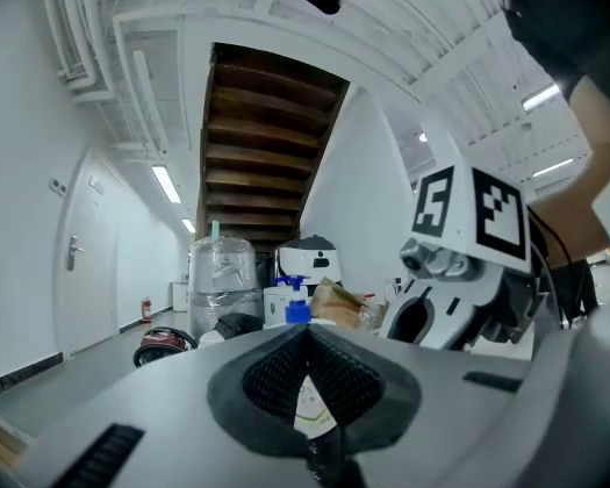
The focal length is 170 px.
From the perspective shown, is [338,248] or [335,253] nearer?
[335,253]

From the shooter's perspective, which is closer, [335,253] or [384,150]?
[384,150]

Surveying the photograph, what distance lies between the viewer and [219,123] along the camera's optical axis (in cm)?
130.4

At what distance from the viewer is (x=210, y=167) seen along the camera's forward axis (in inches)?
63.45

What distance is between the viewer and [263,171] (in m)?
1.831

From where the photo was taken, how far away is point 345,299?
42.87 inches

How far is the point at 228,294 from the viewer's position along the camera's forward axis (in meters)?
1.170

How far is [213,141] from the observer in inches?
56.88

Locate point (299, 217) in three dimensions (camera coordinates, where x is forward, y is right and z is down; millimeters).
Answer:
(2371, -78, -356)

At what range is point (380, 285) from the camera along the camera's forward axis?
127.5 cm

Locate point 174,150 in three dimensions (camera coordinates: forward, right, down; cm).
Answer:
(189.9, -177.3, -127.1)

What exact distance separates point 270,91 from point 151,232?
125.54 inches

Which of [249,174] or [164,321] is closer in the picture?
[249,174]

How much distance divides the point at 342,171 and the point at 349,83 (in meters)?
0.890

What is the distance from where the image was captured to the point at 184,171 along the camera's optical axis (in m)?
2.366

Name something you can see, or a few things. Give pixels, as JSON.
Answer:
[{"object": "blue pump", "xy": [298, 306]}]

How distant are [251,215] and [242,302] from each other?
1289mm

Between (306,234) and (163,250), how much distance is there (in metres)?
3.242
